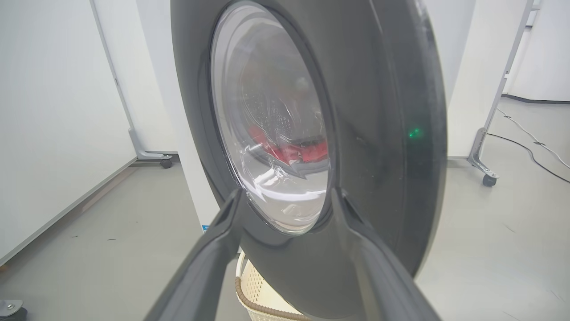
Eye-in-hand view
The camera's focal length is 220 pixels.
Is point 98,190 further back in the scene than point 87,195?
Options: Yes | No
Yes

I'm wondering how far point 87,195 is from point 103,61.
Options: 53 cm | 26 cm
53 cm

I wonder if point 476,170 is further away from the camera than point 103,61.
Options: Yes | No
Yes

